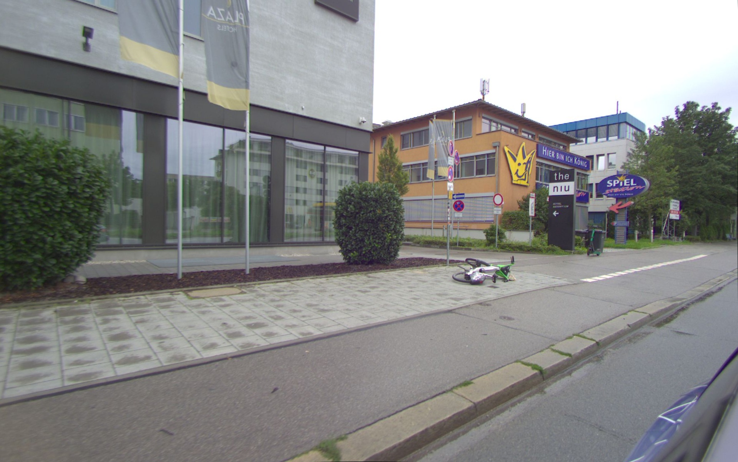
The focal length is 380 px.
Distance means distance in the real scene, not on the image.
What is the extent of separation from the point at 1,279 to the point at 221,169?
7.40 m

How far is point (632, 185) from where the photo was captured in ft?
77.6

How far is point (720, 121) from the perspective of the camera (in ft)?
125

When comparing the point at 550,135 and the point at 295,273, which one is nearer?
the point at 295,273

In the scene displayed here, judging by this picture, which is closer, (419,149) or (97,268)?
(97,268)

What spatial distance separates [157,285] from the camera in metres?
6.38

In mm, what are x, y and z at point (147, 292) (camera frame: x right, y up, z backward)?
(-3373, -973, -5927)

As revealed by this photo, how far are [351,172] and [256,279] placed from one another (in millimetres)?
9326

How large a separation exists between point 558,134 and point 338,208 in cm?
3527

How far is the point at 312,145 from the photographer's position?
48.1 feet

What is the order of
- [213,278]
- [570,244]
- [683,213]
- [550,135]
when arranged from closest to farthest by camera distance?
[213,278]
[570,244]
[683,213]
[550,135]

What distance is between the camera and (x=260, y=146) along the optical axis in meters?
13.2

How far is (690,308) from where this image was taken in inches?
281

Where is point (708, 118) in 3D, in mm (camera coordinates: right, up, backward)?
(34715, 10479, -38455)

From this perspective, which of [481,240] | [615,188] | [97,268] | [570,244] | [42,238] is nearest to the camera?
[42,238]

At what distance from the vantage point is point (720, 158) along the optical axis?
121ft

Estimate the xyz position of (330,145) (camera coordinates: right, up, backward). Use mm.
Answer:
(-1331, 3062, -15045)

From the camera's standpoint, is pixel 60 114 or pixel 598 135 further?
pixel 598 135

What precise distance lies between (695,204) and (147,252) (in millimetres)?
44359

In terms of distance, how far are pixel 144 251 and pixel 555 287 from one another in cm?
1056

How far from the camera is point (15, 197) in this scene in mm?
5250

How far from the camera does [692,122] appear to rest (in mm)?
39016

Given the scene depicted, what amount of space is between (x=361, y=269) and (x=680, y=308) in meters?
6.24
